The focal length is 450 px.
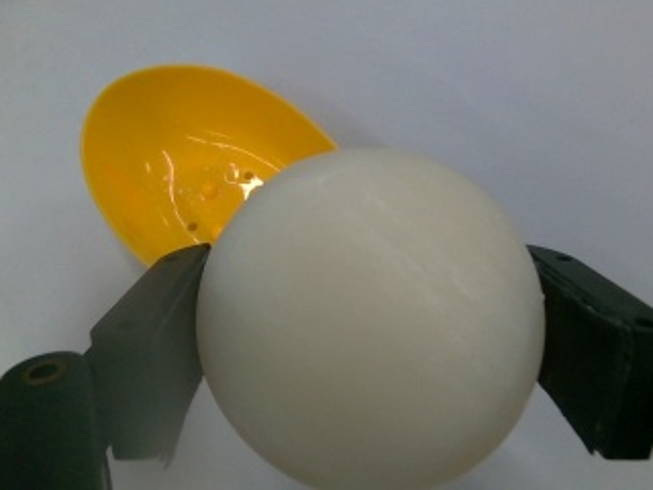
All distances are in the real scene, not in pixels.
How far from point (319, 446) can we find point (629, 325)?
4.9 centimetres

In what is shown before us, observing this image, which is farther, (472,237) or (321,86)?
(321,86)

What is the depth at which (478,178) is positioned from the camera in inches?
8.05

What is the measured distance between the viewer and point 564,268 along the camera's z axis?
0.083 m

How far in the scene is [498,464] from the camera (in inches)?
6.46

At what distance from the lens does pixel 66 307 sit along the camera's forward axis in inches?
7.98

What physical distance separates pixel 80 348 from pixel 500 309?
0.190 metres

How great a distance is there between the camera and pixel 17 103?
0.819ft

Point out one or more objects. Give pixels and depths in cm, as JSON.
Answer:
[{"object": "ball", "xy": [370, 317], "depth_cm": 6.4}, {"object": "empty orange bowl", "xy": [184, 154], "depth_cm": 18.8}]

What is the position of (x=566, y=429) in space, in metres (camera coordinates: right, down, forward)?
(0.090, 0.069, 0.166)

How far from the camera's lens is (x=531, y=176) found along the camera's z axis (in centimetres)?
20.2

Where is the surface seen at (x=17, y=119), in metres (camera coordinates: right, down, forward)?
(-0.173, -0.070, 0.245)

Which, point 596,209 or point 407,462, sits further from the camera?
point 596,209

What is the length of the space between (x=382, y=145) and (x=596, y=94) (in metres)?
0.106

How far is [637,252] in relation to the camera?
18.5 centimetres

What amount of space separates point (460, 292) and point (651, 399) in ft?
0.109

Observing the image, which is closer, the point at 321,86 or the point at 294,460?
the point at 294,460

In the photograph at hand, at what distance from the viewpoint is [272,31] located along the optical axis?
24.9 centimetres
